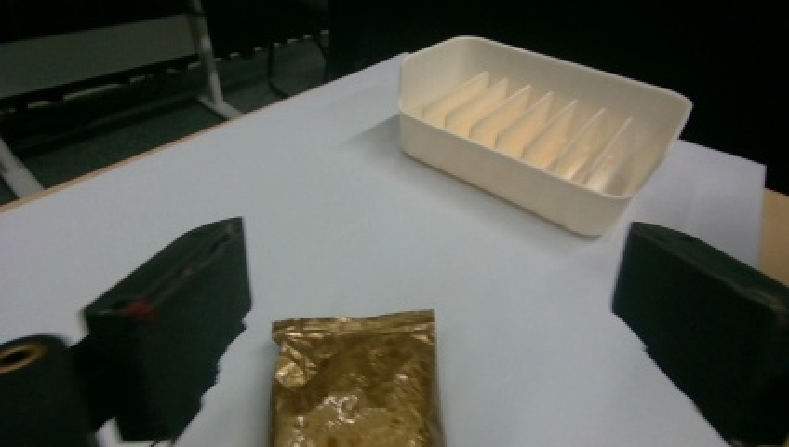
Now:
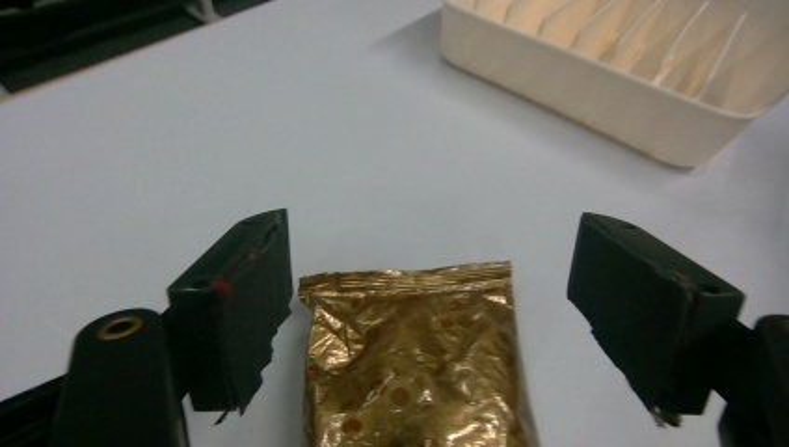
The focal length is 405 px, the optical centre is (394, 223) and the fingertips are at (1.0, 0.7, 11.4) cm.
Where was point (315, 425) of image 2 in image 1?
[275, 425]
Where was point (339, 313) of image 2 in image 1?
[301, 348]
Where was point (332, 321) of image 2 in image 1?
[294, 353]
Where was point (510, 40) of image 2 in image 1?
[449, 140]
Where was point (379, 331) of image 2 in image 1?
[330, 361]
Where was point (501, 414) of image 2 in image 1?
[412, 418]
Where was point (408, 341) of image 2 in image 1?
[350, 367]
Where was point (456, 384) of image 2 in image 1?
[381, 397]
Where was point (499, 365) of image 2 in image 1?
[415, 384]
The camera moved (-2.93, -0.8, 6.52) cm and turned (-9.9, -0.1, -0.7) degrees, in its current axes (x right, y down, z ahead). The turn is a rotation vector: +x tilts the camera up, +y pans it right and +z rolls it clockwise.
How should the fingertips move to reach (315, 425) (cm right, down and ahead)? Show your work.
In image 1: (275, 425)
Lens distortion: small
With the camera's turn undone = (275, 425) rotated by (9.9, 0.1, 0.7) degrees = (282, 342)
Parallax in y = 342 - 425 = -83 px
Pixels from centre = 342 - 223 = 119 px
Depth = (focal length * move down - pixels from centre * move ahead) / parallax = (405 * (-0.8) - 119 * 6.52) / (-83) = (-324 - 775.88) / (-83) = -1099.88 / (-83) = 13.3 cm
Right of the camera = (x - centre x) * depth / focal length = (315 - 394) * 13.3 / 405 = -2.6 cm
Down from the camera = (y - centre y) * depth / focal length = (425 - 223) * 13.3 / 405 = 6.6 cm
Offset = (right, down, depth) - fingertips = (-2.6, 6.6, 13.3) - (1.0, 0.7, 11.4) = (-3.6, 5.9, 1.9) cm
If I closed now, would that point be between the fingertips? no
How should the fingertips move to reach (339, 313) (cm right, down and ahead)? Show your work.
In image 1: (301, 348)
Lens distortion: small
With the camera's turn undone = (301, 348) rotated by (9.9, 0.1, 0.7) degrees = (304, 273)
Parallax in y = 273 - 313 = -40 px
Pixels from centre = 273 - 223 = 50 px
Depth = (focal length * move down - pixels from centre * move ahead) / parallax = (405 * (-0.8) - 50 * 6.52) / (-40) = (-324 - 326) / (-40) = -650 / (-40) = 16.2 cm
Right of the camera = (x - centre x) * depth / focal length = (339 - 394) * 16.2 / 405 = -2.2 cm
Down from the camera = (y - centre y) * depth / focal length = (313 - 223) * 16.2 / 405 = 3.6 cm
Offset = (right, down, depth) - fingertips = (-2.2, 3.6, 16.2) - (1.0, 0.7, 11.4) = (-3.2, 2.9, 4.8) cm
If I closed now, would that point be between the fingertips? no
